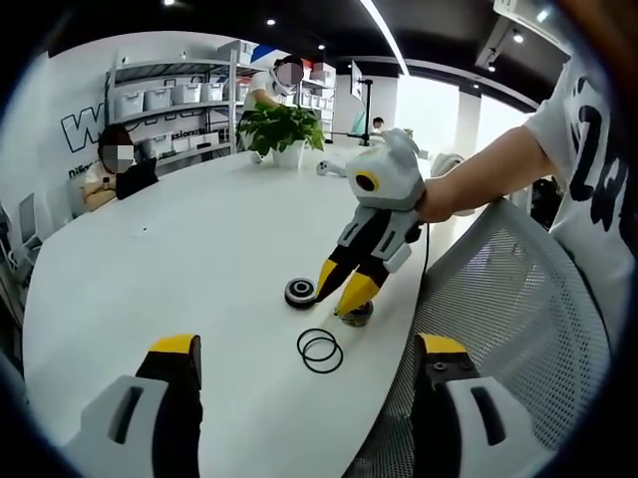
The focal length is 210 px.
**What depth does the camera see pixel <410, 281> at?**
32 centimeters.

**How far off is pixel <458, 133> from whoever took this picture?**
373 centimeters.

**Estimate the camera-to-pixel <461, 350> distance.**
8 centimeters.

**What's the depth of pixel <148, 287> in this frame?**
26 centimeters.

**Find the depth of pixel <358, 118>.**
185 centimeters.

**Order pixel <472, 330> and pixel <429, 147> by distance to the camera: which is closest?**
Pixel <472, 330>.

